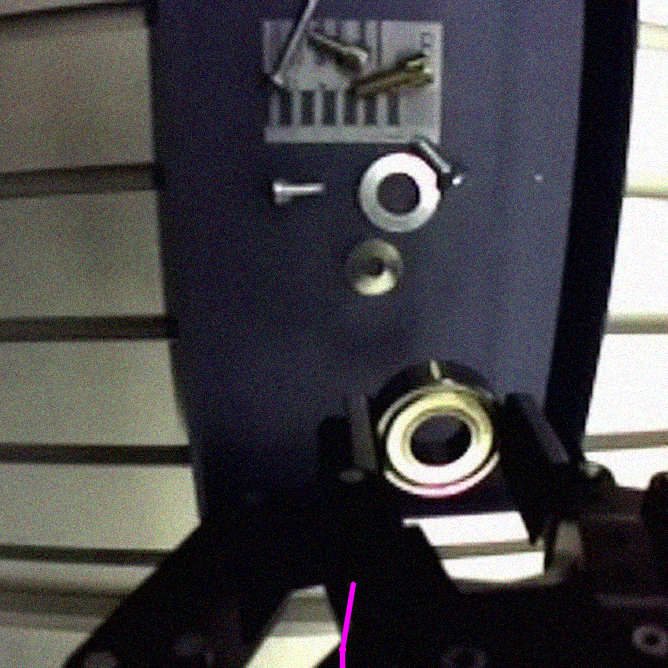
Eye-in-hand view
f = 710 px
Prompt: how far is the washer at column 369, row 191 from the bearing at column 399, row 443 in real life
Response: About 2.9 in apart.

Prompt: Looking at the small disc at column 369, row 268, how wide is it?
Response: About 0.7 in, judging by the image.

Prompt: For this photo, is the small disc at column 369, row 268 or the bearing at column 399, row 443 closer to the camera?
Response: Looks like the bearing.

